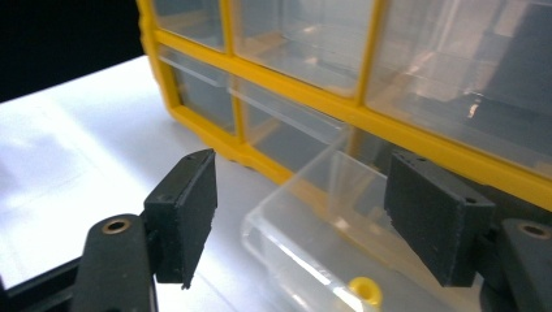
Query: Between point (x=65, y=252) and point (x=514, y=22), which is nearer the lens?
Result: point (x=514, y=22)
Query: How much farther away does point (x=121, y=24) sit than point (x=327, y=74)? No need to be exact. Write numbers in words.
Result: sixteen inches
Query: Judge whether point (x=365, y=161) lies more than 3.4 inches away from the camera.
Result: yep
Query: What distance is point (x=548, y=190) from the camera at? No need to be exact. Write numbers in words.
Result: five inches
